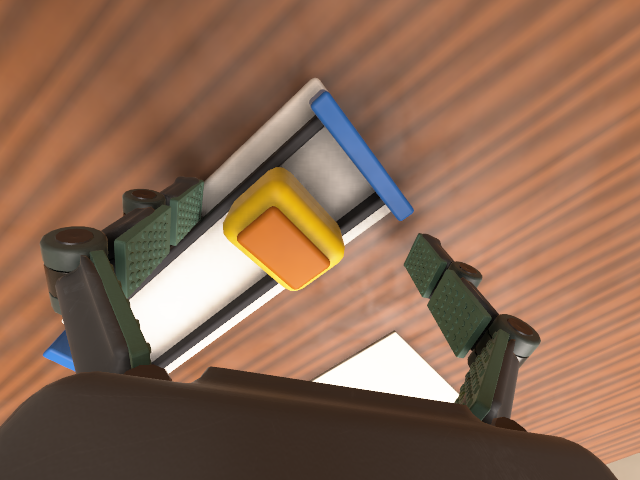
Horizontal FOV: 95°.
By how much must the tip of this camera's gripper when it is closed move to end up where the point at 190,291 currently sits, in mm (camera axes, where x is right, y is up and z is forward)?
(-83, -41, 27)

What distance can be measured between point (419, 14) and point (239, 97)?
0.315 ft

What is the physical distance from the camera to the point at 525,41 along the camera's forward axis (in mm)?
147

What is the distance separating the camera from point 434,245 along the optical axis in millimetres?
164

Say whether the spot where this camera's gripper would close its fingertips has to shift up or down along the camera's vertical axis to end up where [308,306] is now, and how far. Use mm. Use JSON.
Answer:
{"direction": "down", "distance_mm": 57}

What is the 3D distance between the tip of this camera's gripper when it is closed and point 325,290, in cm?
6.5

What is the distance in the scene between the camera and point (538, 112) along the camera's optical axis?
0.17 meters

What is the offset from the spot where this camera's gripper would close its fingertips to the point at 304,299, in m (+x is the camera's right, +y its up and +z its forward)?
(-0.007, -0.051, 0.050)

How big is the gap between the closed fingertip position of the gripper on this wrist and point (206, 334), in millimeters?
107

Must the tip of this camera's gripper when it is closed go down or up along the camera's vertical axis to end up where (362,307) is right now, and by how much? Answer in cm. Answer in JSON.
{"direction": "down", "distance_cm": 5.9}

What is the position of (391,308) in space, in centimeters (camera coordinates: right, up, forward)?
(5.7, -5.4, 23.1)

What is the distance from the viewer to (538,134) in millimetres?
171

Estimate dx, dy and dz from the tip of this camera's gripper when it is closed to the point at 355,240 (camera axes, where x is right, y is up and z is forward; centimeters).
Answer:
(2.9, -0.6, 2.8)

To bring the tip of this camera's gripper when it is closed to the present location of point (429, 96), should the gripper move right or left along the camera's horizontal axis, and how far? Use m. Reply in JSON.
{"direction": "right", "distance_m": 0.063}

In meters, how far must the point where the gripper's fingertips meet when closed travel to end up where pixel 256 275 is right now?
0.05

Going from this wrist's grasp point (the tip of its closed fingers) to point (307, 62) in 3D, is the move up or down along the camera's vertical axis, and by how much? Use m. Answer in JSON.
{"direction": "up", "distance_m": 0.083}

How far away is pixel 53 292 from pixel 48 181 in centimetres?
11.6

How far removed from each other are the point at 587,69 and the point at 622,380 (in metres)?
0.33

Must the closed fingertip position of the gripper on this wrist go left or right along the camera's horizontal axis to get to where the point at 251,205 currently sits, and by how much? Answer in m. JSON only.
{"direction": "left", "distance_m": 0.025}

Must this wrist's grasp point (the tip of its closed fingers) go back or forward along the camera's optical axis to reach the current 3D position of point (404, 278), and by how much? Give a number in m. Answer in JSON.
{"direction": "forward", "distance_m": 0.046}
